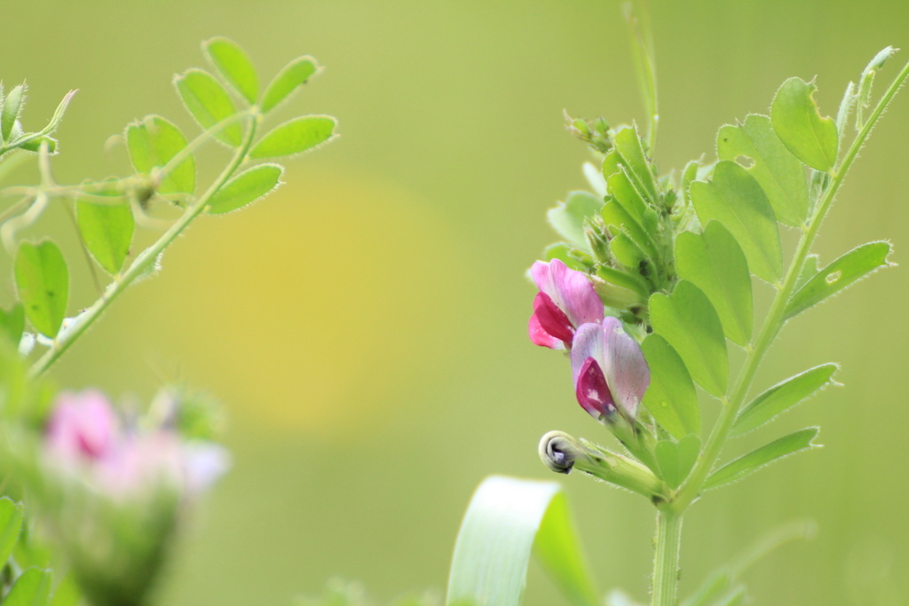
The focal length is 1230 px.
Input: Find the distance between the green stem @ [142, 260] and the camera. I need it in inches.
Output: 6.9in
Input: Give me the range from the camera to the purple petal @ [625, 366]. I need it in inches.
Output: 7.4in
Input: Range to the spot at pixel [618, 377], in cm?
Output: 18.7cm
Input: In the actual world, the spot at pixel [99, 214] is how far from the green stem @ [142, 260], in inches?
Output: 0.7in
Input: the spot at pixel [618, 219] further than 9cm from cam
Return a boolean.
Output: True
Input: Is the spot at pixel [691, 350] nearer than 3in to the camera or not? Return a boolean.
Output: False
